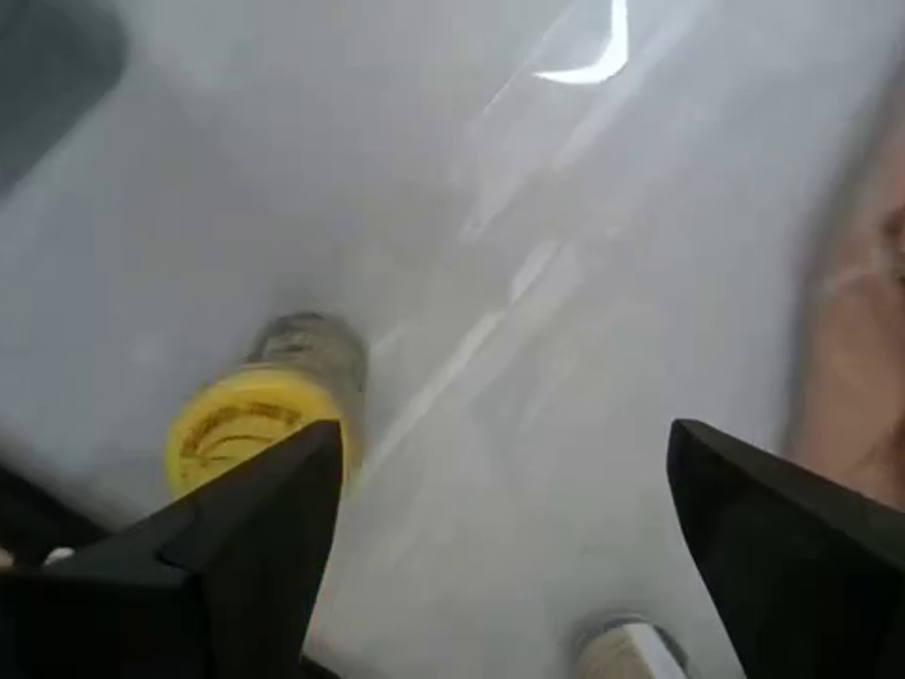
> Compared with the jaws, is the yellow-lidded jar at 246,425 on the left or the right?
Left for the yellow-lidded jar at 246,425.
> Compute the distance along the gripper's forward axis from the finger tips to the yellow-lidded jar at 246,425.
It's 4.7 centimeters.
